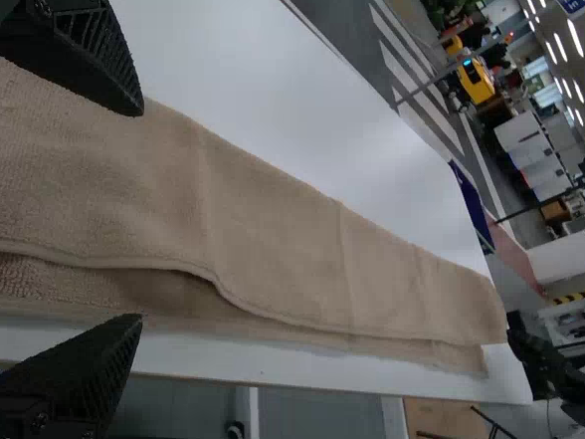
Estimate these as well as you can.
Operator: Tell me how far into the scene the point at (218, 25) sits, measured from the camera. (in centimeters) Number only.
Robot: 46.6
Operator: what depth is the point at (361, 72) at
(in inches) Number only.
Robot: 149.9
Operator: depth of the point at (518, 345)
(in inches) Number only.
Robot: 26.3
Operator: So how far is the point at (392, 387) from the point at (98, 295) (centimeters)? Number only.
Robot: 32.4
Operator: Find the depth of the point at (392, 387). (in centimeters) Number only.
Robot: 42.3
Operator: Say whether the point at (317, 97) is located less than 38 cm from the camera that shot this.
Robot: No
